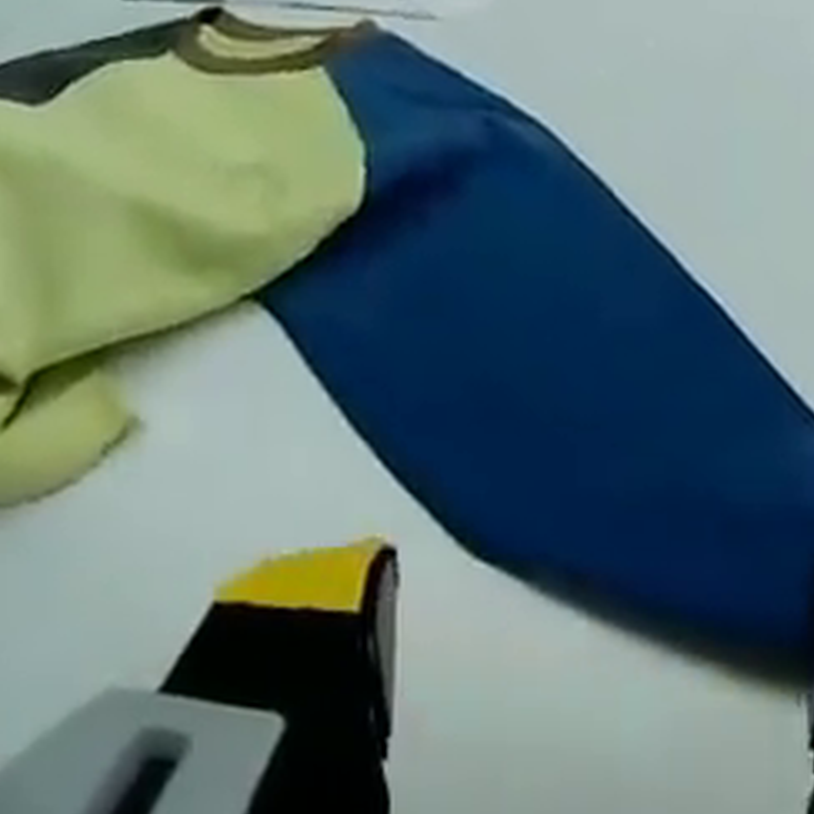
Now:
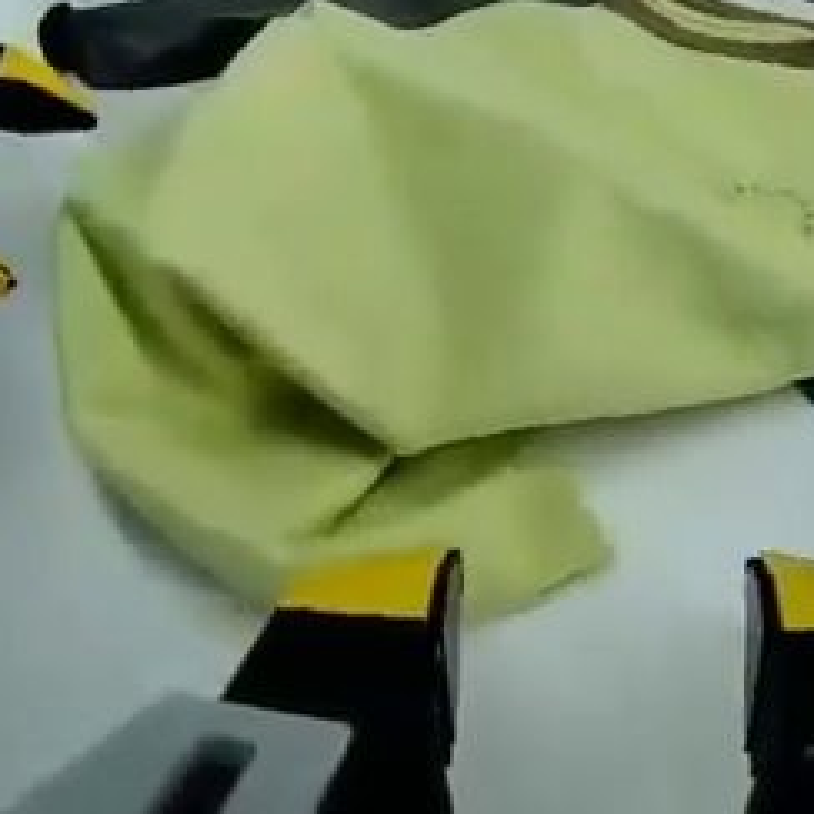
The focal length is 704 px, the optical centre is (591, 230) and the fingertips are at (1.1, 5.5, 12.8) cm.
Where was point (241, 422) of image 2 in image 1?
out of view
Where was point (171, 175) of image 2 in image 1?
out of view
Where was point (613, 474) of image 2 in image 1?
[140, 373]
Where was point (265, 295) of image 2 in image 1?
out of view
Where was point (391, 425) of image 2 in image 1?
[13, 362]
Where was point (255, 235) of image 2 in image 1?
out of view
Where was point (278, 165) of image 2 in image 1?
out of view
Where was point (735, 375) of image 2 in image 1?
[202, 296]
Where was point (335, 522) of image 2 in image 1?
out of view
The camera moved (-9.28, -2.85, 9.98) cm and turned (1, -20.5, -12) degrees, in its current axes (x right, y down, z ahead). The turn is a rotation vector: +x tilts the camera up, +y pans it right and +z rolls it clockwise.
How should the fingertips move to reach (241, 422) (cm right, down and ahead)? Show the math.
Same point in image 1: out of view, so can't triangulate
Depth by eye ≈ 14.5 cm
Right of the camera ≈ -8.1 cm
Down from the camera ≈ 4.4 cm
Offset = (right, down, depth) − fingertips = (-8.1, 4.4, 14.5) − (1.1, 5.5, 12.8) = (-9.2, -1.1, 1.7) cm
If I closed now, would that point be between the fingertips? no
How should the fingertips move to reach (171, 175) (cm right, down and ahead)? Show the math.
Same point in image 1: out of view, so can't triangulate
Depth by eye ≈ 15.0 cm
Right of the camera ≈ -10.3 cm
Down from the camera ≈ -1.4 cm
Offset = (right, down, depth) − fingertips = (-10.3, -1.4, 15.0) − (1.1, 5.5, 12.8) = (-11.4, -6.9, 2.2) cm
If I closed now, would that point be between the fingertips? no
